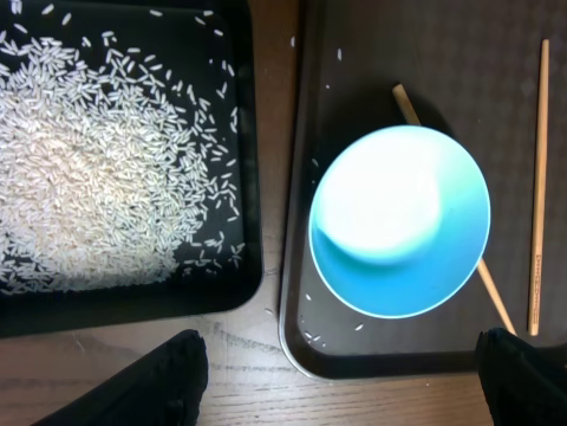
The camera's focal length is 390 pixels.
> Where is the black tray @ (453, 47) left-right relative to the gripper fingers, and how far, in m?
0.081 right
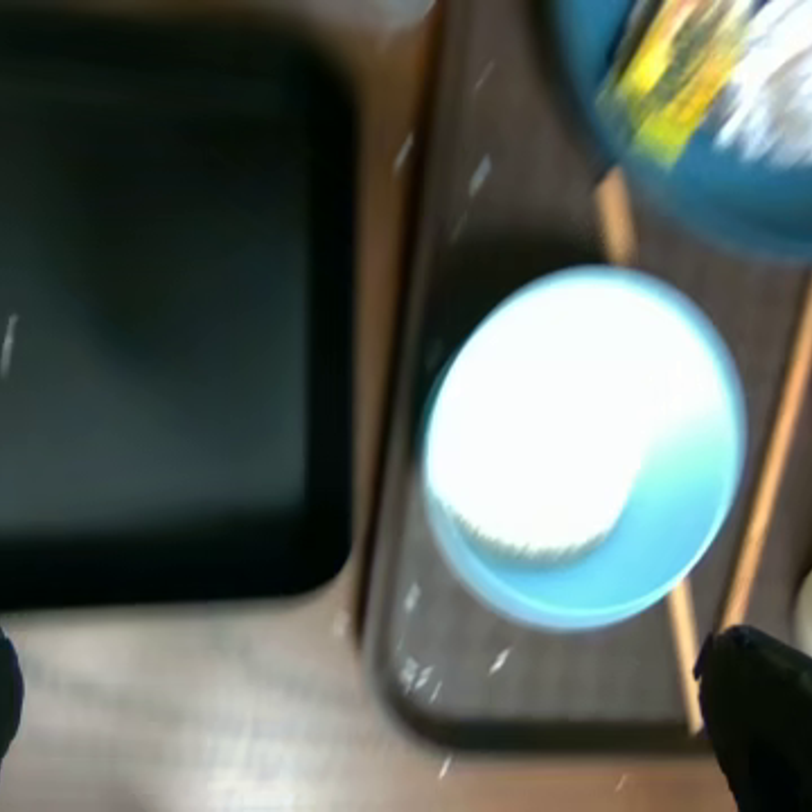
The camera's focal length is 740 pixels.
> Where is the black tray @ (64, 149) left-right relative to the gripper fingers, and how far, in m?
0.099 left
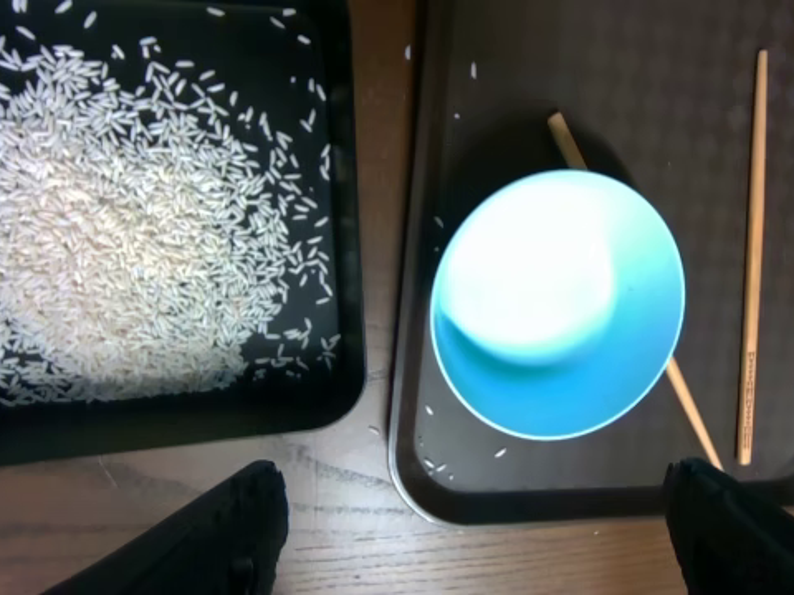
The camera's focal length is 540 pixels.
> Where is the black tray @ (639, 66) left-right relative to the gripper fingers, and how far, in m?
0.085 right
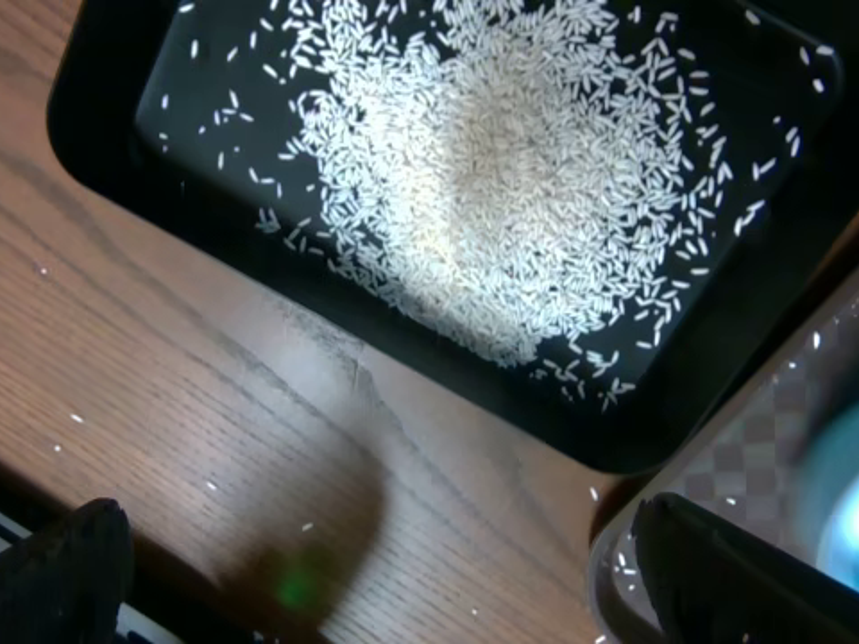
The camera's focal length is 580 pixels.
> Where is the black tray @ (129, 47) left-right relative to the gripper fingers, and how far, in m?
0.101 left
